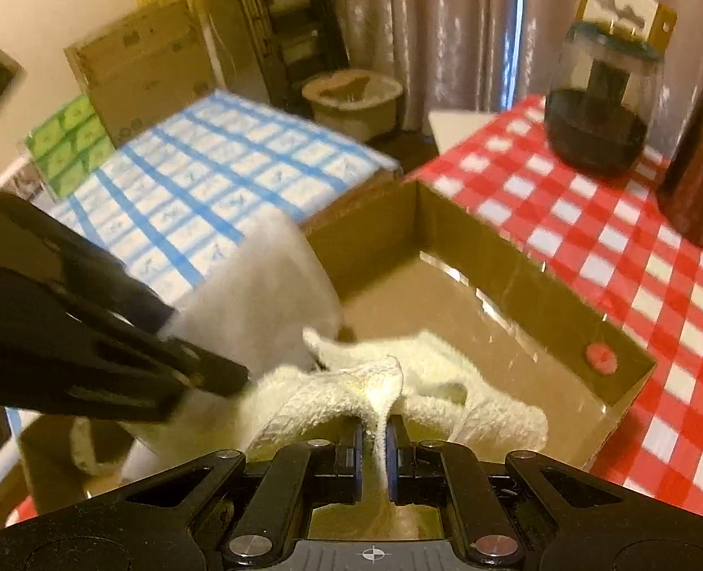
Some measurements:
How far into the scene is the surface at (112, 84), counting from the camera?
1.038 m
How far into the scene is the surface at (399, 46), counting from the camera?
1.609 m
How far into the scene is the surface at (418, 221), counting from the camera?
0.323 m
How far into the scene is the surface at (357, 93), counting from the camera?
1.801 m
